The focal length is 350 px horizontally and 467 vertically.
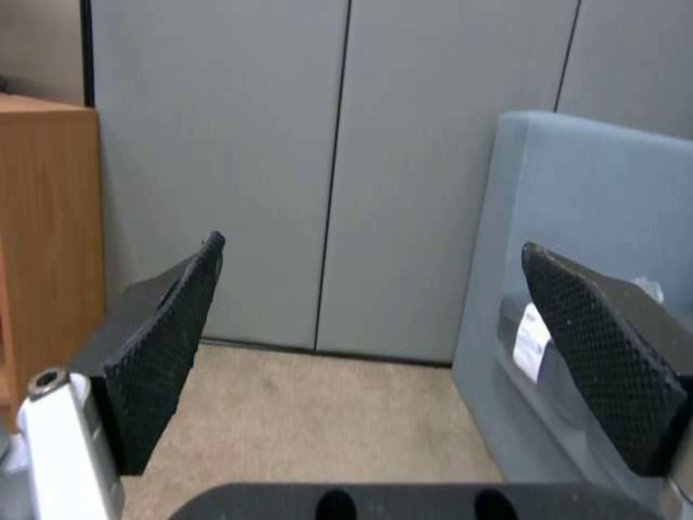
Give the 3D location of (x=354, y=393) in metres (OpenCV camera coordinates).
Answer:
(0.014, 0.251, 0.883)

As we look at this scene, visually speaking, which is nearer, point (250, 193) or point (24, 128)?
point (24, 128)

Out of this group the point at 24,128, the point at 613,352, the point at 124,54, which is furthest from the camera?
the point at 124,54

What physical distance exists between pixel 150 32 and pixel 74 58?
6.66 inches

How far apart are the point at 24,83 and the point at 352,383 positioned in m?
0.908

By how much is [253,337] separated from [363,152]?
476 millimetres

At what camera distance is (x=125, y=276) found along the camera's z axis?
89.0cm

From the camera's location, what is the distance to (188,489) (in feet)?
1.942

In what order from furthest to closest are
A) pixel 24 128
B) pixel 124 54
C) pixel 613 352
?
pixel 124 54
pixel 24 128
pixel 613 352

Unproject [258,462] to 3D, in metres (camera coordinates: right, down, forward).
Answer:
(-0.171, 0.287, 0.661)

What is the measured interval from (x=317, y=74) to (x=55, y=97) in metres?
0.586

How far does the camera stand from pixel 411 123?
0.875 meters

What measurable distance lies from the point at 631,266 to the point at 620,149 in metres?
0.209

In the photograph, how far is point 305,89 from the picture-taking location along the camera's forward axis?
2.744 feet

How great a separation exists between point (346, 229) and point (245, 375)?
0.376 meters

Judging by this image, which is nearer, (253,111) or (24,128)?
(24,128)

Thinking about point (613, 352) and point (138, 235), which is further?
point (138, 235)

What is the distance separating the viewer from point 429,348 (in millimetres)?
1021

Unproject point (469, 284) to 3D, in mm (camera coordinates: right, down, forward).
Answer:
(324, 48, 942)

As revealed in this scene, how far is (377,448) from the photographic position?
0.742 metres

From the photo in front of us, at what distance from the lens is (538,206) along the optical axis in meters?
0.758

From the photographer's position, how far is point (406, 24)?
2.706ft

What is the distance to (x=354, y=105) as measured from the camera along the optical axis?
855 mm
